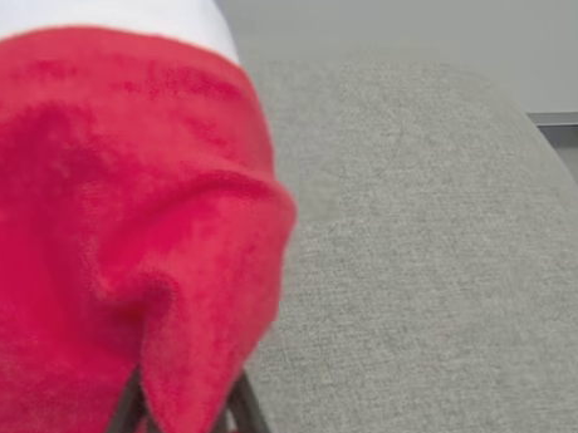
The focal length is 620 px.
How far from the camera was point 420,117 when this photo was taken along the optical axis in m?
0.311

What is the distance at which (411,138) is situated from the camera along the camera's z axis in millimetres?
297

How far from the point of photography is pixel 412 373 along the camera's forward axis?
0.691 feet

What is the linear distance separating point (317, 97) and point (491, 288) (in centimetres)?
11.8

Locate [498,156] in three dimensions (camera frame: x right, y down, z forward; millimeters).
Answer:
(92, -25, 307)

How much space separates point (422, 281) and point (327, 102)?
104mm

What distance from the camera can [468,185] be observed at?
0.933 feet

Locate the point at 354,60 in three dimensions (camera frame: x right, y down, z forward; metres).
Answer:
(0.031, -0.076, 0.335)

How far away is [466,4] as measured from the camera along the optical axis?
0.666 m

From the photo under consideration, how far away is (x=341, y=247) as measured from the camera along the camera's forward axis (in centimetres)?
24.0

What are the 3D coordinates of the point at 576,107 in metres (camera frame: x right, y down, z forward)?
(0.330, -0.122, 0.819)

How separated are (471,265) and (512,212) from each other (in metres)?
0.042

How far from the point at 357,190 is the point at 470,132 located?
7.9cm

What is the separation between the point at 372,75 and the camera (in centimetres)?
32.8

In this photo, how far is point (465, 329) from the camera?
0.229 meters

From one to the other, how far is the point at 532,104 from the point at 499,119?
1.653 feet

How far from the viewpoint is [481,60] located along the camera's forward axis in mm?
725
